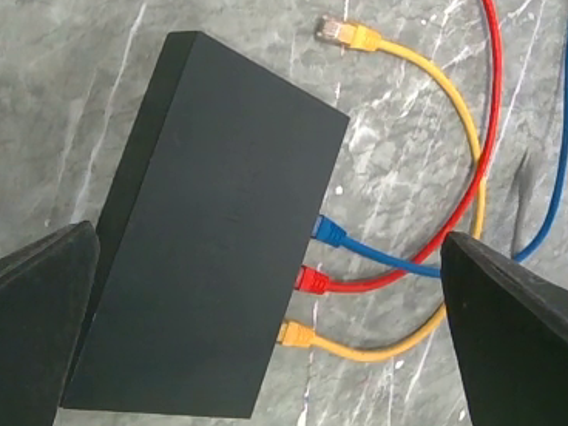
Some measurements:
- Please say if the yellow plug located at 351,34 is on the left or right of the tool.
- My answer: right.
- How far does the TCP still need to travel forward to reach the level of the yellow plug located at 351,34?
- 7.1 in.
